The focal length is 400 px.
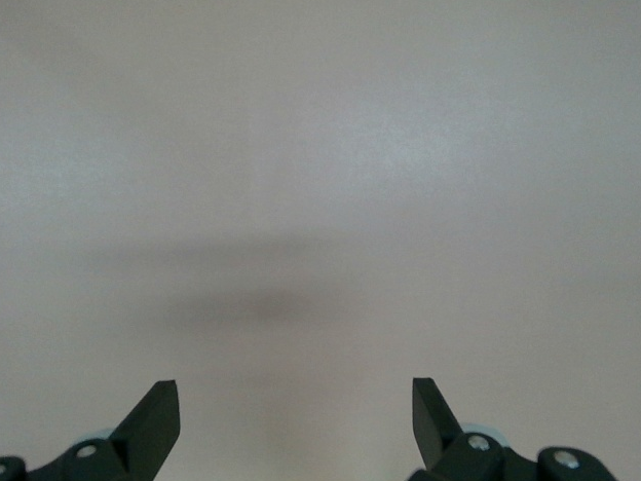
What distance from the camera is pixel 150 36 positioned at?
55.4 centimetres

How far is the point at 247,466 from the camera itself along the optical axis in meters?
0.64

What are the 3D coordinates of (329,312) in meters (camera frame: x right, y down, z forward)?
(0.013, 0.109, 0.601)

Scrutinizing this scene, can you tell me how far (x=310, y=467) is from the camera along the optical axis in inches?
25.17

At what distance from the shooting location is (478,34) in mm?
533

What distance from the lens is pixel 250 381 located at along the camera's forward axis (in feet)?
2.04

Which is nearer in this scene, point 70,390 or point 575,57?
point 575,57

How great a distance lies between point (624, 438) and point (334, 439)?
44.8 centimetres

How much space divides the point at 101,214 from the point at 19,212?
0.422 feet

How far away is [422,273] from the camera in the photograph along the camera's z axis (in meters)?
0.59

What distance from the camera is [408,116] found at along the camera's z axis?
1.818 feet

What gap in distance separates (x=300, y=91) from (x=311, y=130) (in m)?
0.05

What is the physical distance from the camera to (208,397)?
24.80 inches

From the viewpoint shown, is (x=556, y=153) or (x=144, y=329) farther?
(x=144, y=329)

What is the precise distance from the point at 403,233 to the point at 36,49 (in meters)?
0.59

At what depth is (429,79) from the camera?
54.5cm

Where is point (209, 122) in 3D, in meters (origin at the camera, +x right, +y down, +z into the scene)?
(-0.160, -0.168, 0.568)

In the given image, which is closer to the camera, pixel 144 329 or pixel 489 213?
pixel 489 213

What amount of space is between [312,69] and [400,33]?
0.13 m

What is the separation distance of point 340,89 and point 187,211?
0.28 meters

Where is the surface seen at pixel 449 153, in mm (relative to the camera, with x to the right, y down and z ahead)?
(182, -122, 559)
